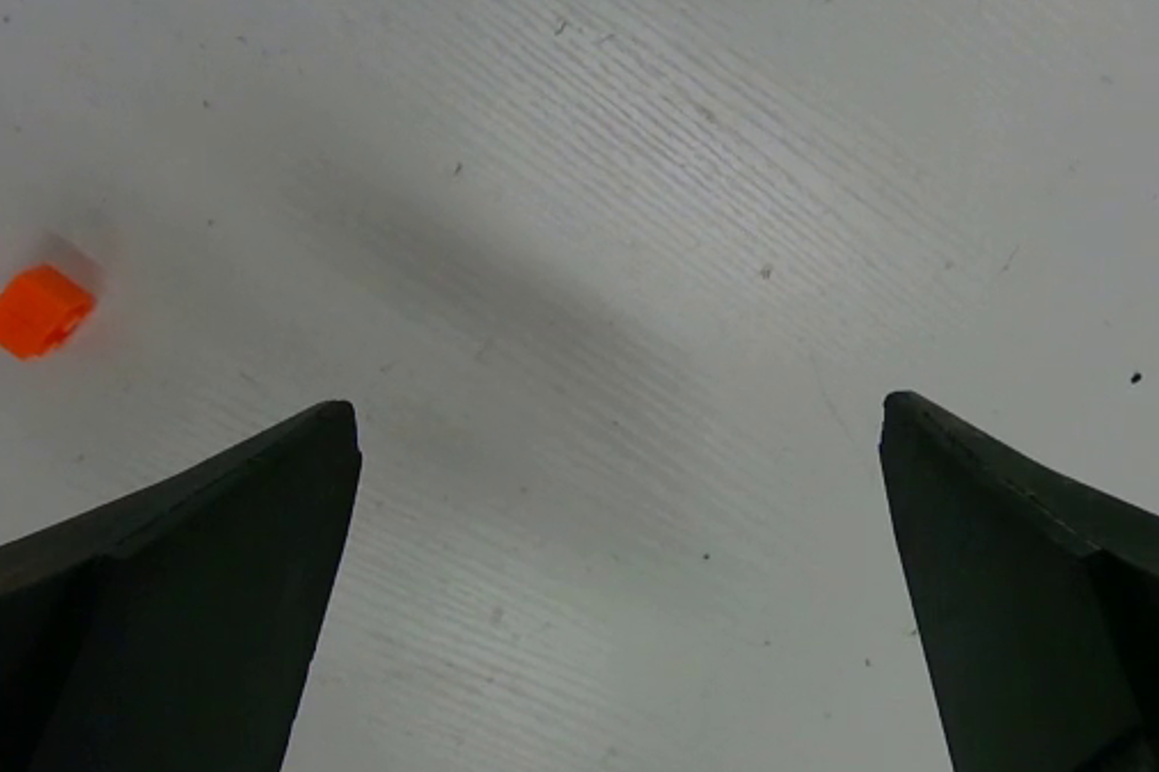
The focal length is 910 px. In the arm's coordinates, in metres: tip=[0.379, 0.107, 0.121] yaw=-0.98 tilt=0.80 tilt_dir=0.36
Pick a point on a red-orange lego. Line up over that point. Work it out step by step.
Red-orange lego: at (42, 305)
Where the gripper would land: (554, 337)
Offset right in the picture ≈ -0.117 m
Offset up in the picture ≈ 0.014 m
Picture right, in the arm's axes = (cos(yaw), sin(yaw)) = (cos(-0.98), sin(-0.98)) = (0.557, -0.830)
Picture up, in the arm's axes = (-sin(yaw), cos(yaw)) = (0.830, 0.557)
Move = offset right * picture right + offset up * picture up = -0.117 * (0.557, -0.830) + 0.014 * (0.830, 0.557) = (-0.054, 0.105) m
New position = tip + move = (0.379, 0.107) + (-0.054, 0.105) = (0.325, 0.212) m
Length of the move = sqrt((-0.054)^2 + 0.105^2) = 0.118 m
Lined up before the move (within 0.02 m)? 0.118 >= 0.02, so no
